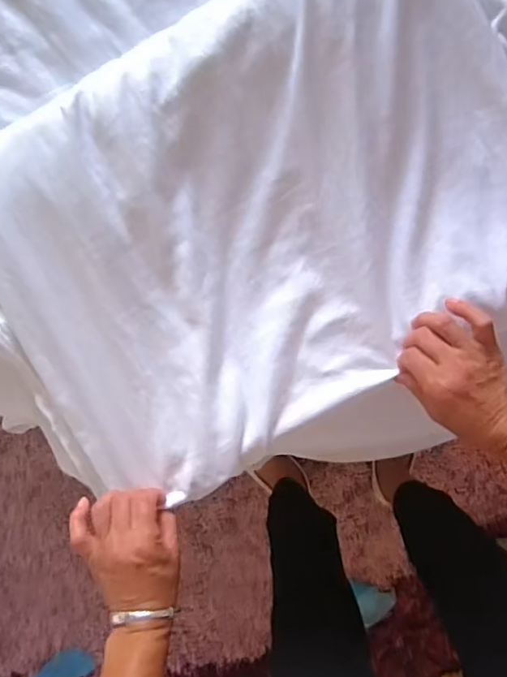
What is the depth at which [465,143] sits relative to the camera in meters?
0.485

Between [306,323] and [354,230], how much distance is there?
10.2 centimetres

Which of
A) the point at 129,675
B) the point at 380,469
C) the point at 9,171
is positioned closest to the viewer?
the point at 129,675

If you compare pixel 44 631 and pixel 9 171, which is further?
pixel 44 631

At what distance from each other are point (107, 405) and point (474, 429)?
0.342 metres

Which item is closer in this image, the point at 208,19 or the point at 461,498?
the point at 208,19

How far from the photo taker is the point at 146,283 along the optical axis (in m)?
0.518

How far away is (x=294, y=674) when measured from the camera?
622 mm

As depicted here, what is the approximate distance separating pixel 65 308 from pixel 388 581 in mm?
945

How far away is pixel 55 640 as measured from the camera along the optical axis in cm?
116.6

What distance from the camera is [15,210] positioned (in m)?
0.501

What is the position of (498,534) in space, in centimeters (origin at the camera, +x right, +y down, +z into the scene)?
(50.8, 40.0, 112.5)

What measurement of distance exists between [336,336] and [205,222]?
171 millimetres

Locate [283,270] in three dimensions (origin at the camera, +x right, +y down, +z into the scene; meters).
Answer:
(0.030, -0.070, 0.524)

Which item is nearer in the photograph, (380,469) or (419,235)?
(419,235)

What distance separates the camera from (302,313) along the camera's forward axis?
526 mm

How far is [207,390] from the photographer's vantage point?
0.522 m

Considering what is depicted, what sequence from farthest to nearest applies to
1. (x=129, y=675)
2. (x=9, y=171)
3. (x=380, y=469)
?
(x=380, y=469) → (x=9, y=171) → (x=129, y=675)

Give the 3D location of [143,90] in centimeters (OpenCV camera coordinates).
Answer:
(-10.2, -23.4, 48.0)

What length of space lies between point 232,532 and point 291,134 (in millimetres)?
893

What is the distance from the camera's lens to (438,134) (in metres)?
0.486

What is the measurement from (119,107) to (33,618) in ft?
3.616

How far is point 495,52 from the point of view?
0.469 meters
